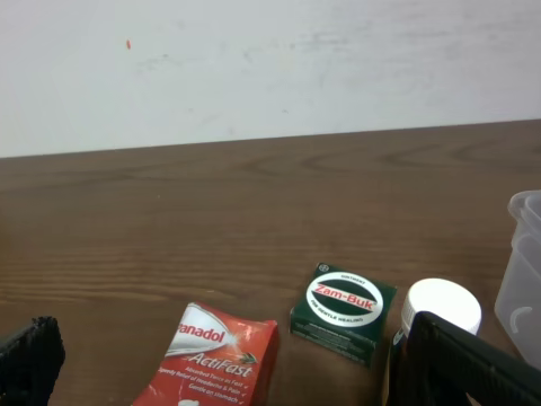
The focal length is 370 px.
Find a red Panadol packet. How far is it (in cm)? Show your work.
Position in the image: (216, 365)
Endpoints: (165, 354), (268, 378)
Size in pixels = √((268 - 165)² + (378 - 354)²) = 106 px
Actual size ≈ 6.9 cm
Depth = focal length × actual size / size in pixels = 370 × 6.9 / 106 = 24.1 cm
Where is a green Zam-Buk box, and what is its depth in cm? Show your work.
Position in the image: (339, 311)
Endpoints: (303, 296), (384, 328)
Size in pixels = √((384 - 303)² + (328 - 296)²) = 87 px
Actual size ≈ 6.0 cm
Depth = focal length × actual size / size in pixels = 370 × 6.0 / 87 = 25.5 cm
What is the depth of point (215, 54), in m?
0.557
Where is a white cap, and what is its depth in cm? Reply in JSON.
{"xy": [437, 297], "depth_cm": 16.7}
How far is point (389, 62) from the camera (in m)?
0.537
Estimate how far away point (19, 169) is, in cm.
62.8
